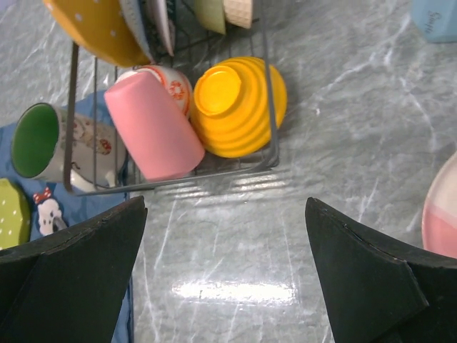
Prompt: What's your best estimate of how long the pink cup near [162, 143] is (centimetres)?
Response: 11.3

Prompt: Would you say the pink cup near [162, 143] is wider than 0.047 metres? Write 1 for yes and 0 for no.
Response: 1

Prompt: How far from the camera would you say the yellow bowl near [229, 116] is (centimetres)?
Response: 29.8

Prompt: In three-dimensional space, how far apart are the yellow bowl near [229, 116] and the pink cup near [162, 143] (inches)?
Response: 3.0

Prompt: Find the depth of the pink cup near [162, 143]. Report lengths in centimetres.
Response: 28.6

